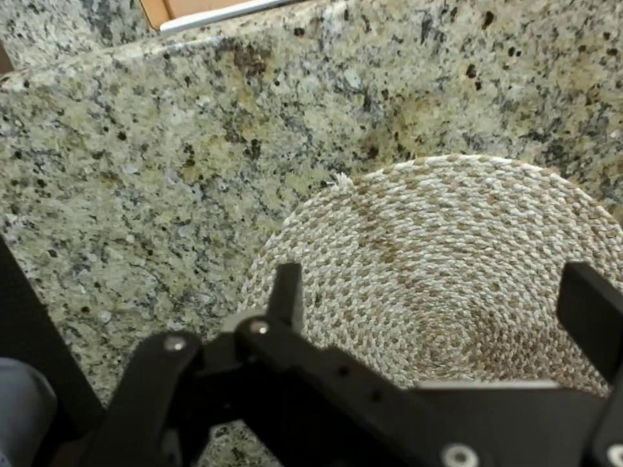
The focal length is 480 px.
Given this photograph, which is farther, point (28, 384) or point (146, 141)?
point (28, 384)

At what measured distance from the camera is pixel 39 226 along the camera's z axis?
41.2 cm

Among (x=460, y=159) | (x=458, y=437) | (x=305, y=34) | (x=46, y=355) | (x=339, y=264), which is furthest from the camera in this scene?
(x=46, y=355)

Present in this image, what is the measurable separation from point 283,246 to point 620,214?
28.6 cm

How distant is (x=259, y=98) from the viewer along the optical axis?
0.36 m

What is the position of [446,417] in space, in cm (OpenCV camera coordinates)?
(2.2, 3.0, 7.5)

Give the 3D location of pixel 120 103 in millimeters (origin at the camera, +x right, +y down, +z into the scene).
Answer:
(-141, -97, 365)

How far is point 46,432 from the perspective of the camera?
170.0 centimetres

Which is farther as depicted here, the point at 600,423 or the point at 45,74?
the point at 45,74

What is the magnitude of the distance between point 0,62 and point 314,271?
4.201 ft

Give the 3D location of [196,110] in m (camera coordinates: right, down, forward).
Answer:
(-0.085, -0.093, 0.365)

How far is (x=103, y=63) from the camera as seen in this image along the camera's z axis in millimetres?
354

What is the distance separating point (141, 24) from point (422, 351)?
15.90 inches

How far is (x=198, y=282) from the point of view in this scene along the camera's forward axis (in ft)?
1.42

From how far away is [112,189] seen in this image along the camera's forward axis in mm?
396

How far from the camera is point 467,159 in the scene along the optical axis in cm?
36.6

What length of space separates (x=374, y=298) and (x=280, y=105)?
188 millimetres

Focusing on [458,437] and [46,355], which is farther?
[46,355]

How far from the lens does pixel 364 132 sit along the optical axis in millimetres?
363

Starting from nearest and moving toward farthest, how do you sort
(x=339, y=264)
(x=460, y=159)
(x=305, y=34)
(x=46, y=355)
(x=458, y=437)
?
(x=458, y=437) < (x=305, y=34) < (x=460, y=159) < (x=339, y=264) < (x=46, y=355)

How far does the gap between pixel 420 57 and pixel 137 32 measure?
0.883 feet

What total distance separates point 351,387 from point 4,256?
1.69 meters

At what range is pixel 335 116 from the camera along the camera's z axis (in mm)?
358
